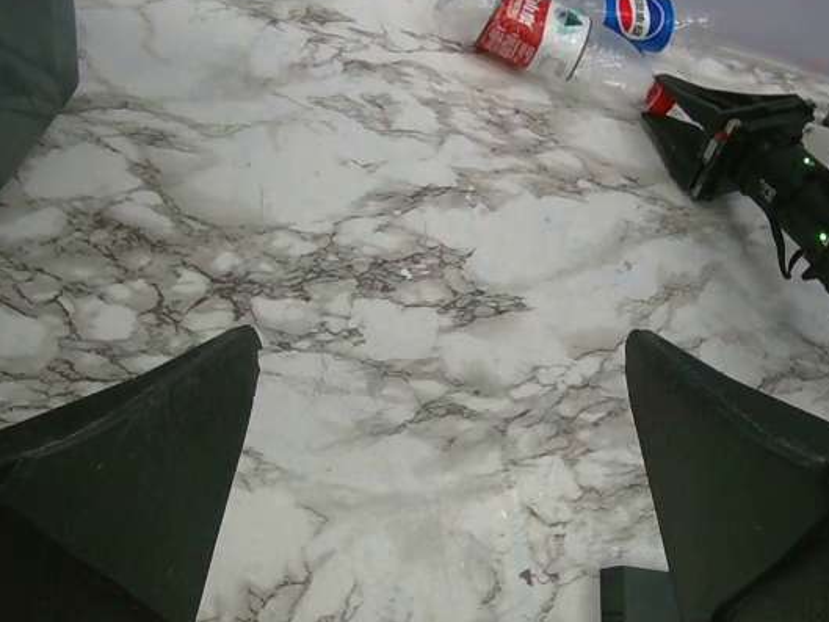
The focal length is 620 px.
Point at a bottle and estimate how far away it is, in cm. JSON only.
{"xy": [511, 22], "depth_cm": 51.4}
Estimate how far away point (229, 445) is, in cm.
13.0
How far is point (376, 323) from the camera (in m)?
0.382
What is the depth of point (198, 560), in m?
0.115
